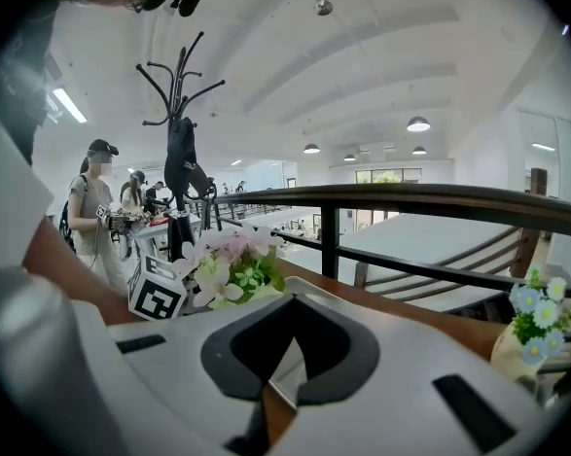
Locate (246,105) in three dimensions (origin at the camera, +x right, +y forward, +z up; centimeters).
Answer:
(-110.9, 323.9, 333.8)

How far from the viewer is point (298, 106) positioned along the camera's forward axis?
3393 mm

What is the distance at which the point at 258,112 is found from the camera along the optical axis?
3581mm

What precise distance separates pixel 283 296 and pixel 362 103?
189.22 inches

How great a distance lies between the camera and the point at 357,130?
4.00m

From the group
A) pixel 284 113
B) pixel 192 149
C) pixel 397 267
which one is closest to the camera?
pixel 397 267

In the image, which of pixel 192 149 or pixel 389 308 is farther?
pixel 192 149

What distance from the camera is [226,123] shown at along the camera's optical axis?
3.54m

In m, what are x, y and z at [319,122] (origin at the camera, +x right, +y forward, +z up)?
(1.074, 4.046, 3.417)

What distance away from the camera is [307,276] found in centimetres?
46.5

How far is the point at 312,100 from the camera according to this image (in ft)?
10.23

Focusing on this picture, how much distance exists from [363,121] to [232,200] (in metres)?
4.80

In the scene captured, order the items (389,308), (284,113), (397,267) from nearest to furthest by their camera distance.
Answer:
1. (389,308)
2. (397,267)
3. (284,113)

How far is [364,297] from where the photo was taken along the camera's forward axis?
13.11 inches

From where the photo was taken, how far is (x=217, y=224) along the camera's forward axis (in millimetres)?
1577

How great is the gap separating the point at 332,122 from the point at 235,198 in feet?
15.37

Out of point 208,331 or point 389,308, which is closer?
point 208,331

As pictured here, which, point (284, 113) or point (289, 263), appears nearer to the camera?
point (289, 263)

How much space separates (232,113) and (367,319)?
500.0 cm

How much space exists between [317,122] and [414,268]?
5153 millimetres

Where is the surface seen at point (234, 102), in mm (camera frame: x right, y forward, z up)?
(-1368, 3017, 3260)

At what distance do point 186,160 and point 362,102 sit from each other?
4568 mm

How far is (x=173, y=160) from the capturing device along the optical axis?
1.287ft
